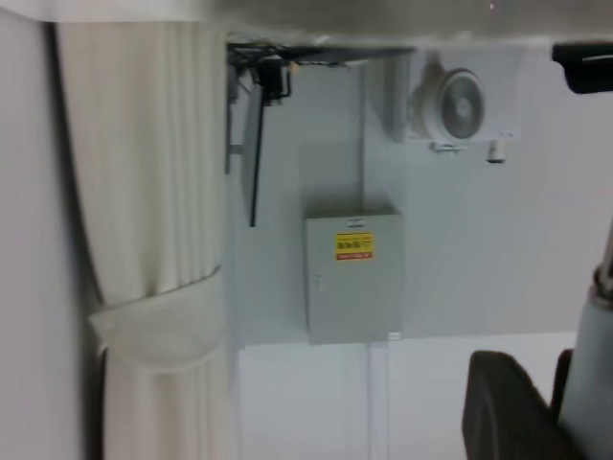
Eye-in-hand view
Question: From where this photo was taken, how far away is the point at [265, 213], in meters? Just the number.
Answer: 2.30

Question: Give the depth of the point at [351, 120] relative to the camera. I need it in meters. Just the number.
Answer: 2.26

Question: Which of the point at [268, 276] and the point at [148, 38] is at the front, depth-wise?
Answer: point at [148, 38]

